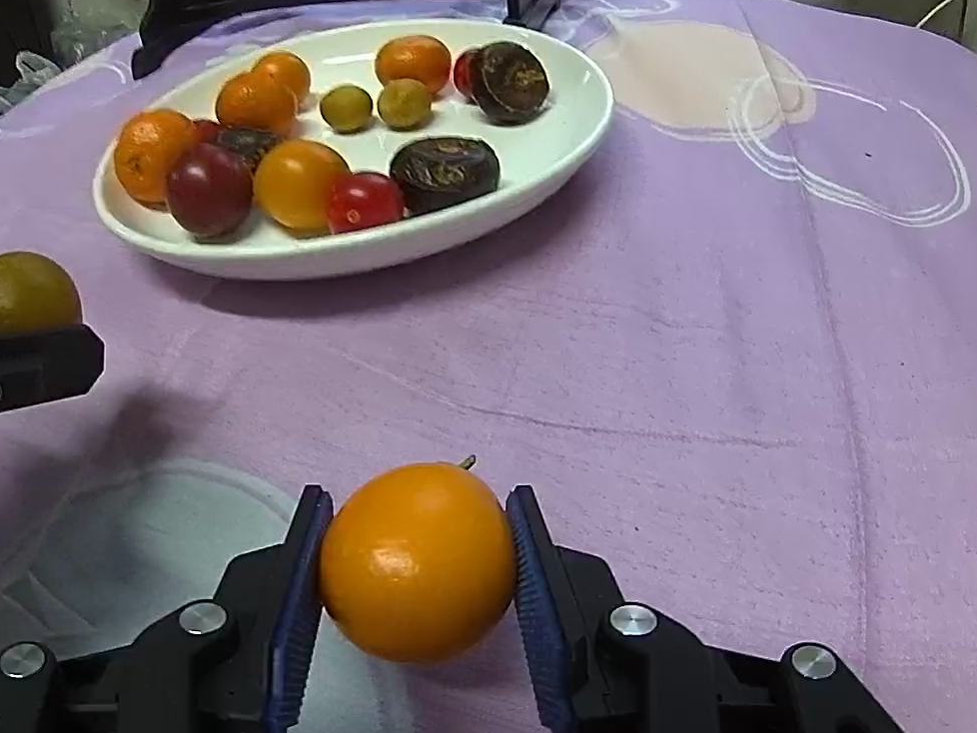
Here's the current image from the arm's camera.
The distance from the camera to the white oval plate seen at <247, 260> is 195 millimetres.
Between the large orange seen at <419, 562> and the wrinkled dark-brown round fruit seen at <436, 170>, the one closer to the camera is the large orange.
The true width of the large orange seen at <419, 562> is 33 millimetres.
